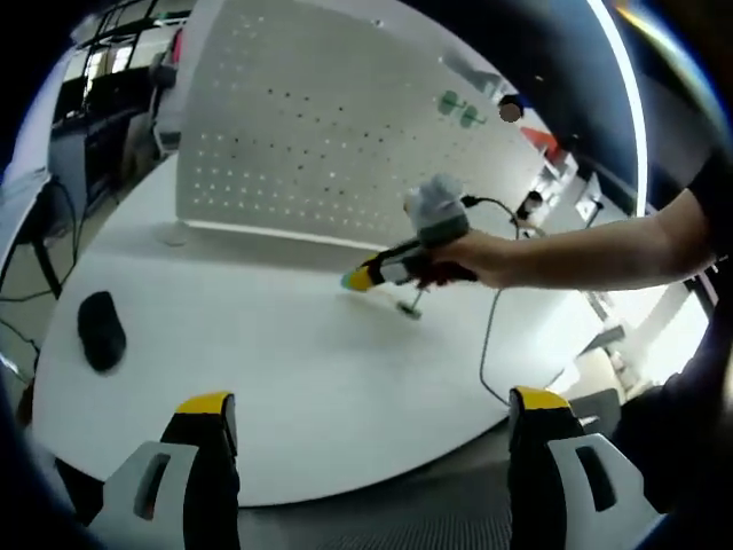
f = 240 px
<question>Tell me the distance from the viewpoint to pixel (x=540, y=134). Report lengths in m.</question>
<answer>2.819 meters</answer>
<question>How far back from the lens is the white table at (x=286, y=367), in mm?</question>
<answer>238 millimeters</answer>
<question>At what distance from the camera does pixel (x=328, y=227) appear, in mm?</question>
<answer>416 millimeters</answer>
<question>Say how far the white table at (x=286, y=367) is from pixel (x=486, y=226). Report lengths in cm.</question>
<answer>53.8 centimeters</answer>
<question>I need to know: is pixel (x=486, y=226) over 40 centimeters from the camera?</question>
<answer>yes</answer>
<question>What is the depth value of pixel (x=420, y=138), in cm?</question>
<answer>34.0 centimeters</answer>
